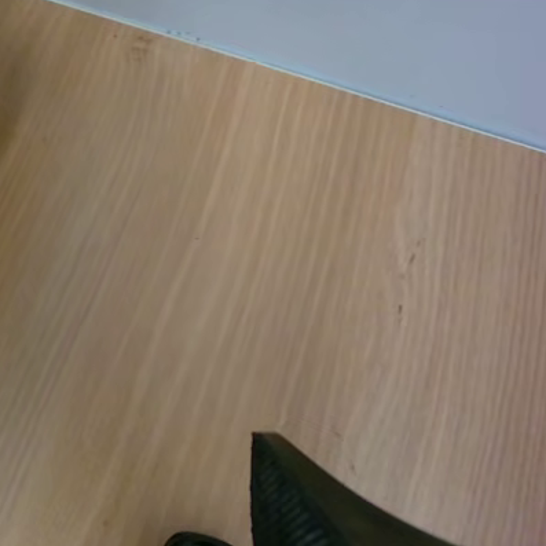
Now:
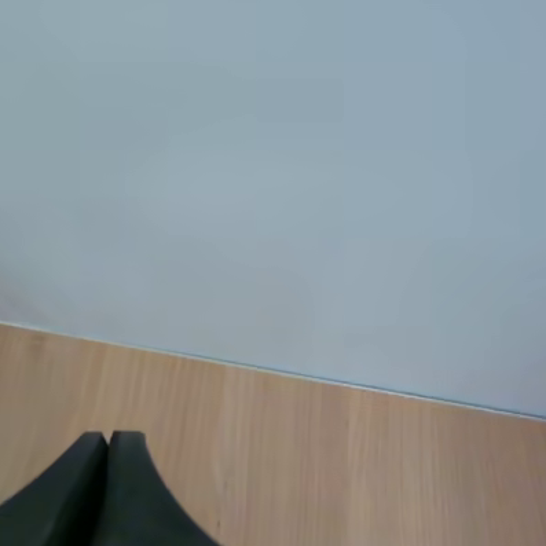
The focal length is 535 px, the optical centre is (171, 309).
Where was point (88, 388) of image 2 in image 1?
[216, 116]
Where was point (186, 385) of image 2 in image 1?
[358, 132]
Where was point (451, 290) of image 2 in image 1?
out of view
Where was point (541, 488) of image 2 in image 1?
out of view
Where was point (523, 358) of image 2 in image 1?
out of view
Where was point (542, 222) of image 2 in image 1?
out of view
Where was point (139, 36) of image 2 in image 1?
out of view
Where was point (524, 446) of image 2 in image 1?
out of view
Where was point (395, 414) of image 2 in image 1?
out of view
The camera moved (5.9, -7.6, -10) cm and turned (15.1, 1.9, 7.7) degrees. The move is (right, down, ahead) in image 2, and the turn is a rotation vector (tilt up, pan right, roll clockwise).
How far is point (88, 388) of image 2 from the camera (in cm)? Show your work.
Same point in image 1: (216, 116)
Lens distortion: small
Corrected for the turn = (216, 116) rotated by (-15.1, -1.9, -7.7) degrees = (181, 262)
Shift in y = 262 − 388 = -126 px
Pixels from centre = 262 − 309 = -47 px
Depth = (focal length × move down − pixels from centre × move ahead) ÷ shift = (535 × (-7.6) − (-47) × (-10)) ÷ (-126) = (-4066 − 470) ÷ (-126) = -4536 ÷ (-126) = 36.0 cm
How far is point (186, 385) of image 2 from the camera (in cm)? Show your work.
Same point in image 1: (358, 132)
Lens distortion: small
Corrected for the turn = (358, 132) rotated by (-15.1, -1.9, -7.7) degrees = (314, 259)
Shift in x = 314 − 186 = 128 px
Pixels from centre = 314 − 171 = 143 px
Depth = (focal length × move right − pixels from centre × move ahead) ÷ shift = (535 × 5.9 − 143 × (-10)) ÷ 128 = (3156.5 − (-1430)) ÷ 128 = 4586.5 ÷ 128 = 35.8 cm
